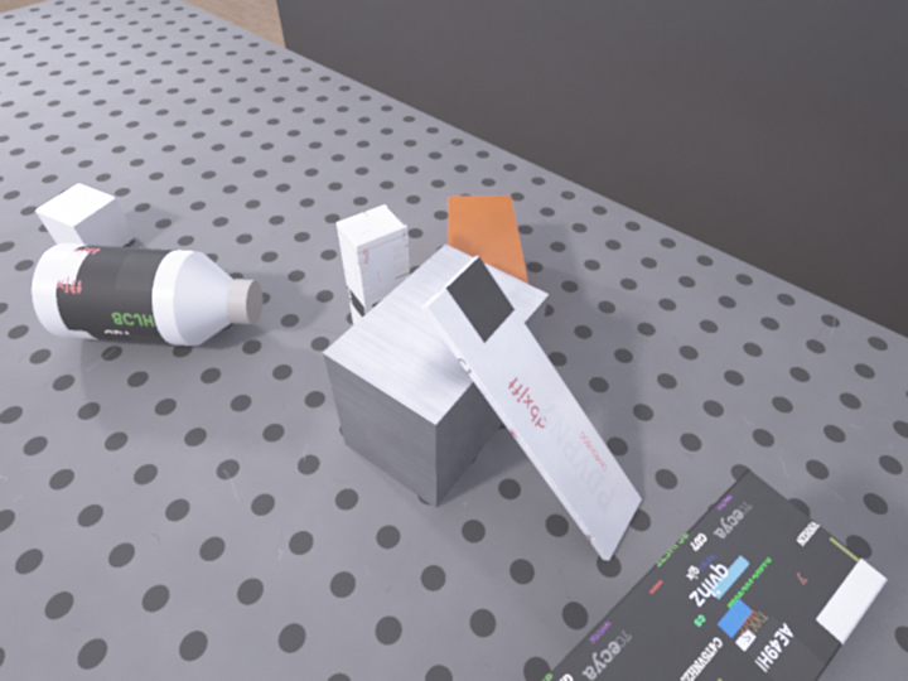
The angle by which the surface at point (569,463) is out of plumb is 45°.
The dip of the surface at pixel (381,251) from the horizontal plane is 90°.
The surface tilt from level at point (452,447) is 90°.
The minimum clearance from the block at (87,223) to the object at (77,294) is 0.035 meters.
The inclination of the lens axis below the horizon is 50°.
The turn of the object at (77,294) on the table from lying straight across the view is 4°.
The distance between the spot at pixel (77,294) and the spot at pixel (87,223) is 0.104 meters.
